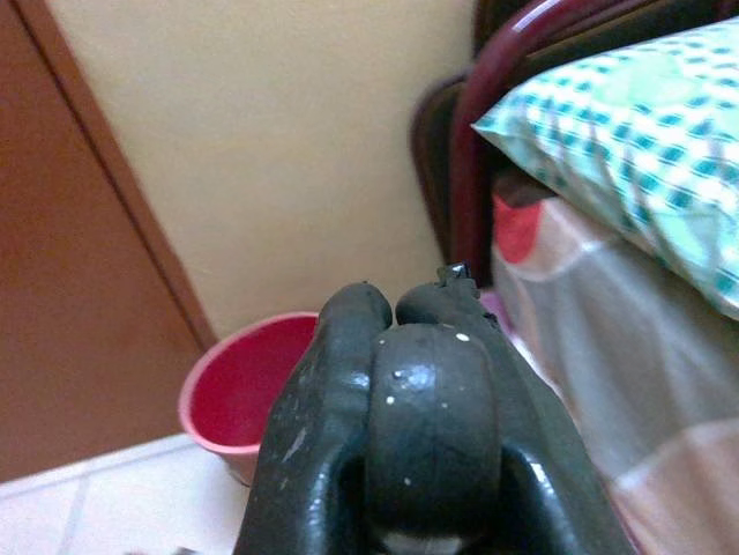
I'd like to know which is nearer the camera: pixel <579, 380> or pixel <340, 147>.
That would be pixel <579, 380>.
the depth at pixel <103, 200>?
70.3 cm from the camera.
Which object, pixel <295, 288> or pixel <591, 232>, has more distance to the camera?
It would be pixel <295, 288>.
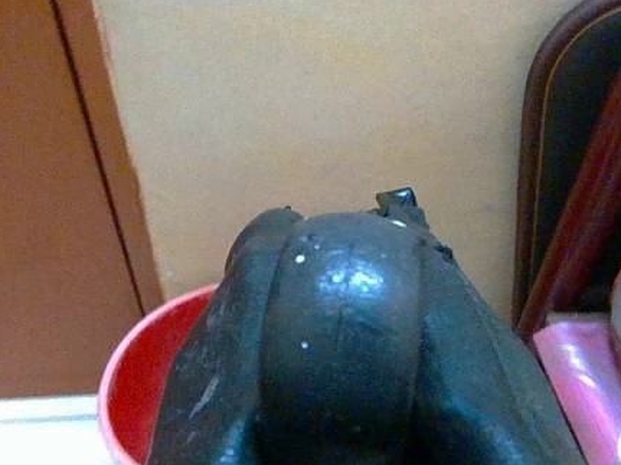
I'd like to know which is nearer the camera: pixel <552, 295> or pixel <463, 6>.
That would be pixel <463, 6>.
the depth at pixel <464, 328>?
6.5 cm from the camera.
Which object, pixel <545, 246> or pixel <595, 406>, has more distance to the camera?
It would be pixel <545, 246>.
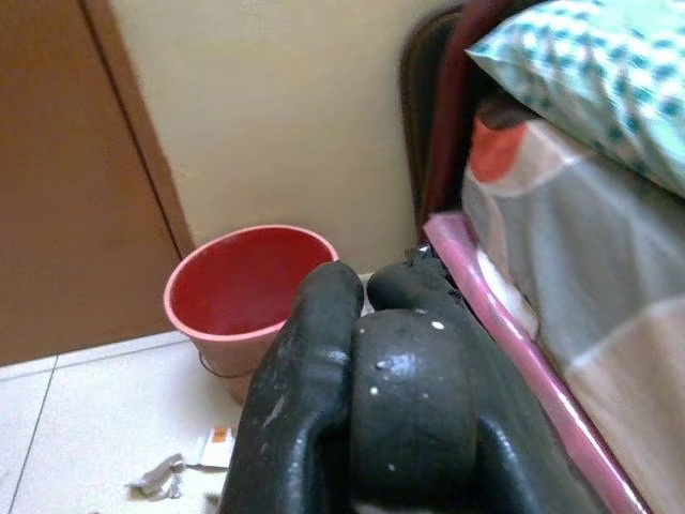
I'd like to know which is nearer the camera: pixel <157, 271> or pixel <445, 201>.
That would be pixel <445, 201>.
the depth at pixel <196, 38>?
64.0 cm from the camera.
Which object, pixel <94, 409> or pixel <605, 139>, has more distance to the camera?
It would be pixel <94, 409>.
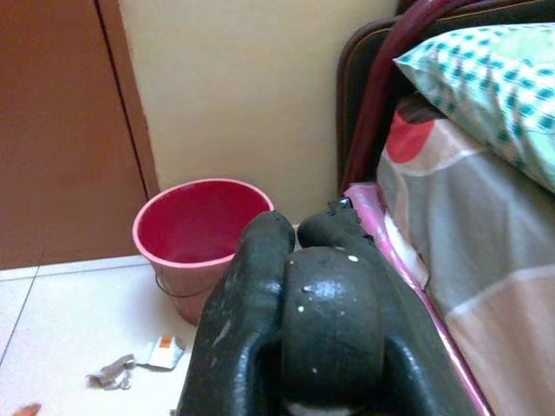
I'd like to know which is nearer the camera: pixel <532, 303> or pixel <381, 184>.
That would be pixel <532, 303>.
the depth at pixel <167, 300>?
92.5 cm from the camera.
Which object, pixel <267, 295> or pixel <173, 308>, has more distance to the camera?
It would be pixel <173, 308>.
